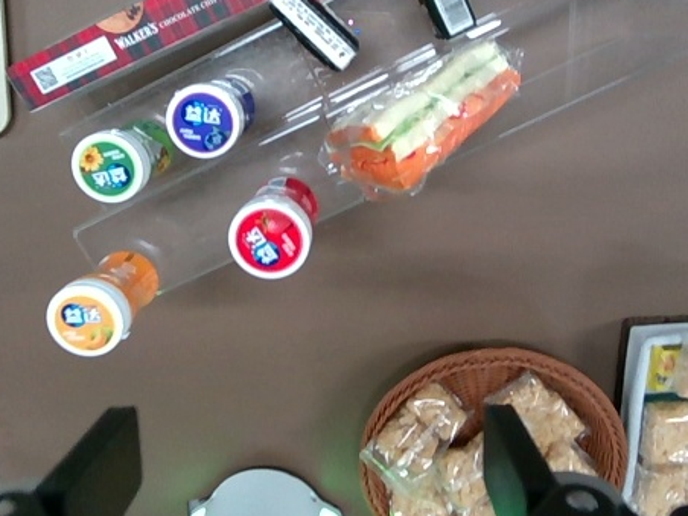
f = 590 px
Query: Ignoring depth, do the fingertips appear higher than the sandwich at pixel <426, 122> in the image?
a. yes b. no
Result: b
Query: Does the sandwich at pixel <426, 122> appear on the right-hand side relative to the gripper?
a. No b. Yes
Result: b
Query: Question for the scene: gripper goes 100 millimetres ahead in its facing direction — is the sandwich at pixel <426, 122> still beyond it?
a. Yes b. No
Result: a
